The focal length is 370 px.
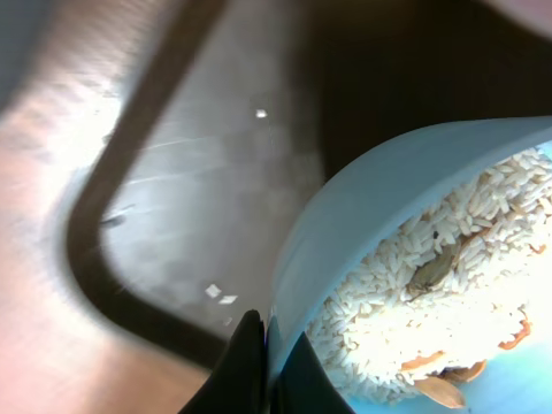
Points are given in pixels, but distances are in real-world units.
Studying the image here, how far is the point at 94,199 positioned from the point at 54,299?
0.062m

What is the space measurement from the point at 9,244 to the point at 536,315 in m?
0.213

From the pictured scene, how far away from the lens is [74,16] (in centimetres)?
11.9

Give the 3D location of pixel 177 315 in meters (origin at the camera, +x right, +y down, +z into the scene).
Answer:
(-0.046, 0.051, 0.174)

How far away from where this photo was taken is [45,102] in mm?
131

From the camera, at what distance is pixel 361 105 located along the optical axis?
0.135 metres

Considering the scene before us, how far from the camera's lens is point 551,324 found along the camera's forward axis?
13.9 cm

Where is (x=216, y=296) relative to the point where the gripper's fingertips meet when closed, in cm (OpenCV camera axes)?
(-2.4, 0.6, 7.6)

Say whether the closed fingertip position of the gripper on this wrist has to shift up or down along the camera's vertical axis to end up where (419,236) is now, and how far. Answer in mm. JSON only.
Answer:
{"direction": "up", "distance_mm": 24}

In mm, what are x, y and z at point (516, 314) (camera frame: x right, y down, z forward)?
(89, 40, 140)

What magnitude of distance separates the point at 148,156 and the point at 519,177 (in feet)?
0.425

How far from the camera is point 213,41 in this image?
0.403 feet

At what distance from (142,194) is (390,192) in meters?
0.102

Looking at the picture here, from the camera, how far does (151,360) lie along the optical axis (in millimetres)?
192

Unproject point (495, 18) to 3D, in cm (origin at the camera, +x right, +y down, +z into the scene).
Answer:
(7.3, -6.3, 12.5)

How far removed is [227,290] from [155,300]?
3.4 centimetres

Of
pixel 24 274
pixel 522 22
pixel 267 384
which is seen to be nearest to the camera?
pixel 267 384

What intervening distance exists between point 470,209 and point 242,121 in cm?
8.5

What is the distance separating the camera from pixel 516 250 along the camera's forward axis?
0.431 feet

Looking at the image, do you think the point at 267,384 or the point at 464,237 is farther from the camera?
the point at 464,237

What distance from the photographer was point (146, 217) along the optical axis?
0.151 m

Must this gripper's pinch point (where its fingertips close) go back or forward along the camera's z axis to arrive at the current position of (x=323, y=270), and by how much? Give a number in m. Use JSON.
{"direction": "back", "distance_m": 0.017}

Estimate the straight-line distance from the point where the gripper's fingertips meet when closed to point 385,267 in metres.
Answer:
0.055

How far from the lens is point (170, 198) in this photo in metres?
0.147

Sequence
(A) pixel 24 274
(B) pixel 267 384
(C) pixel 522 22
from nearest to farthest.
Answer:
1. (B) pixel 267 384
2. (C) pixel 522 22
3. (A) pixel 24 274

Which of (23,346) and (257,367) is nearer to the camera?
(257,367)
